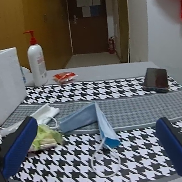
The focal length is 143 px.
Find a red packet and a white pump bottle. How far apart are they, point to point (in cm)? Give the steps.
Red packet: pixel (65, 77), depth: about 48.8 cm
White pump bottle: pixel (36, 65), depth: about 45.6 cm
Offset across the image: about 10.3 cm
Depth offset = 48.8 - 45.6 = 3.2 cm
Total distance = sqrt(offset across the image^2 + depth offset^2) = sqrt(10.3^2 + 3.2^2) = 10.8 cm
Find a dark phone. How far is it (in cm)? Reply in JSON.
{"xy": [156, 80], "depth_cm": 42.0}
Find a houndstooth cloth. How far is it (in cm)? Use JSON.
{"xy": [142, 163], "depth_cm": 18.5}
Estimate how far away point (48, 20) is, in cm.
212.3
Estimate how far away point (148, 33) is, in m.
1.280
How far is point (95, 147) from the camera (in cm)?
22.8
